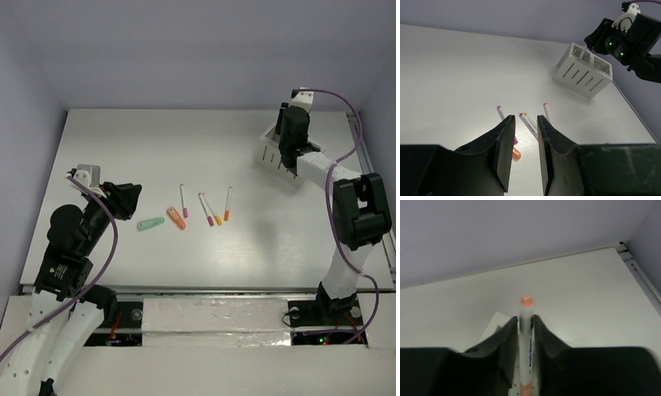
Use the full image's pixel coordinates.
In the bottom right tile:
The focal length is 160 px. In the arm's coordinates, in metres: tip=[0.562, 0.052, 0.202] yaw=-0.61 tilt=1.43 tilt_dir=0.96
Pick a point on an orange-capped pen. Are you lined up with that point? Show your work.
Orange-capped pen: pixel (527, 339)
Spot straight below the gripper: (525, 319)
Gap right in the image ≈ 0.001 m
Gap up in the image ≈ -0.014 m
Image right, in the arm's axes = (cos(yaw), sin(yaw)) = (cos(-0.61), sin(-0.61)) = (0.820, -0.573)
Image up, in the arm's axes = (-sin(yaw), cos(yaw)) = (0.573, 0.820)
Move = gap right × image right + gap up × image up = 0.001 × (0.820, -0.573) + (-0.014) × (0.573, 0.820) = (-0.007, -0.012) m
Goal = tip + move = (0.562, 0.052) + (-0.007, -0.012) = (0.555, 0.040) m
Distance to move = √((-0.007)² + (-0.012)²) = 0.014 m
Lined up (within 0.02 m)? 0.014 < 0.02, so yes
